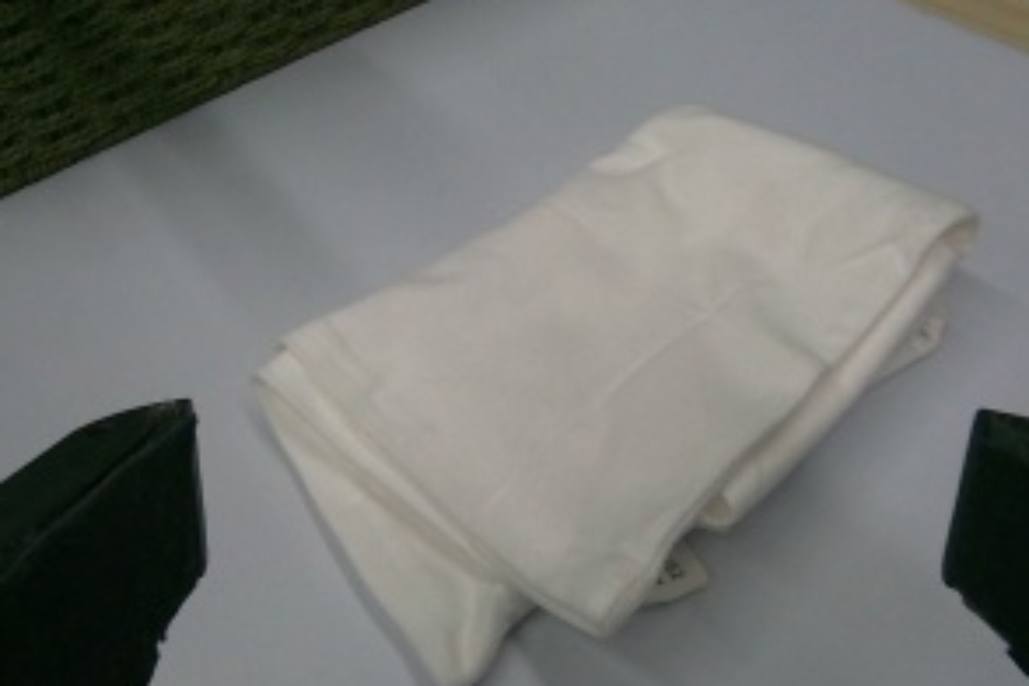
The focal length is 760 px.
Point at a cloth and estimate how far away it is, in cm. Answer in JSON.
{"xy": [631, 348], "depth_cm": 23.9}
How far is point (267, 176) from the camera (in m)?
0.340
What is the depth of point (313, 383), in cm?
24.3
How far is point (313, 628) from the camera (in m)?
0.219
